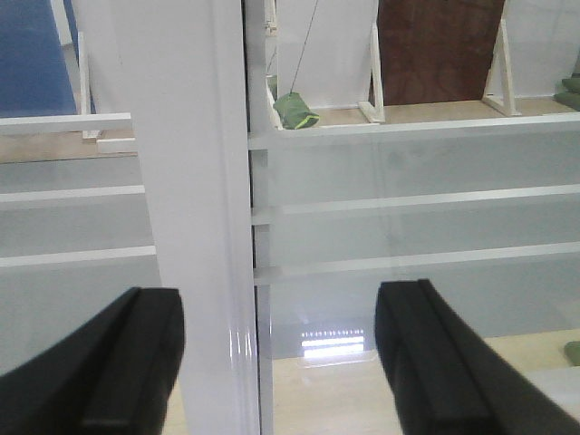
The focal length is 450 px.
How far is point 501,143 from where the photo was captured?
14.10 inches

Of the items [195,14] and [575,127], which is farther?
[575,127]

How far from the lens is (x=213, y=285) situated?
1.210ft

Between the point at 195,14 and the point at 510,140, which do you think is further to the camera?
the point at 510,140

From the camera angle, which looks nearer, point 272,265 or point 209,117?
point 209,117

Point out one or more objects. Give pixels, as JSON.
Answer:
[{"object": "brown board", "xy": [439, 50]}, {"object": "blue board", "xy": [32, 54]}]

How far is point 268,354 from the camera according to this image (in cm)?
47.7

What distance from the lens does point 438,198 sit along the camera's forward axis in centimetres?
37.4

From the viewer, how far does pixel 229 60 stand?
0.287 metres

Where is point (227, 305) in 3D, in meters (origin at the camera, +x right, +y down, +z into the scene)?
(-0.044, 0.092, 0.381)

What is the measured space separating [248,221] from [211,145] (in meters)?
0.066

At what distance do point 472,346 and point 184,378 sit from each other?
38.5 cm

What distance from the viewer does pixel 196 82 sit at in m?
0.293

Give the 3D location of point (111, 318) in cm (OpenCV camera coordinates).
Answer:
(-3.6, 2.6, 9.7)

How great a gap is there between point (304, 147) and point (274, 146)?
0.086 ft

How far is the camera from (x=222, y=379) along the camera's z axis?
1.404 feet

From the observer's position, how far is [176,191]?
324 mm

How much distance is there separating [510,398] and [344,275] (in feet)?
1.152
